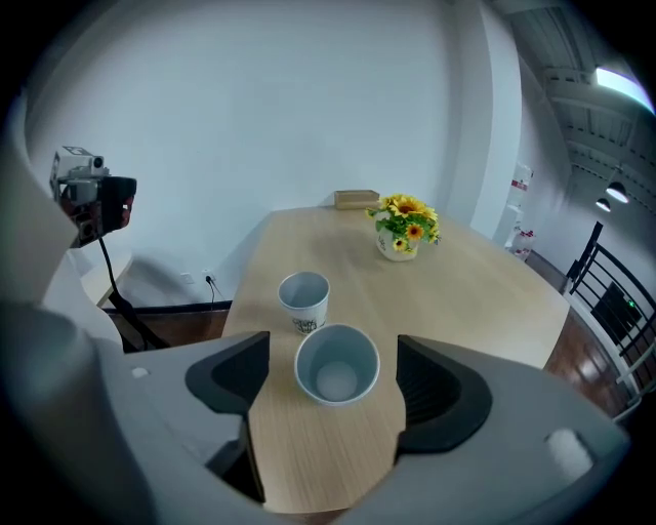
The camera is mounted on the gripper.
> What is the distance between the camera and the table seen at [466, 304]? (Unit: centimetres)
27.4
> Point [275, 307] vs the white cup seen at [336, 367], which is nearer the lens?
white cup seen at [336, 367]
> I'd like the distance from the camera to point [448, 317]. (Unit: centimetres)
25.4
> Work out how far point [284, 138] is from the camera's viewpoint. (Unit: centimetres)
64.1
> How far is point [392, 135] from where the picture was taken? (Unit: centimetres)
70.3
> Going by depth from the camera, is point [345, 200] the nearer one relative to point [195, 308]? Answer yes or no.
Yes.
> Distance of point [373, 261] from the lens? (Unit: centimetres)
41.2
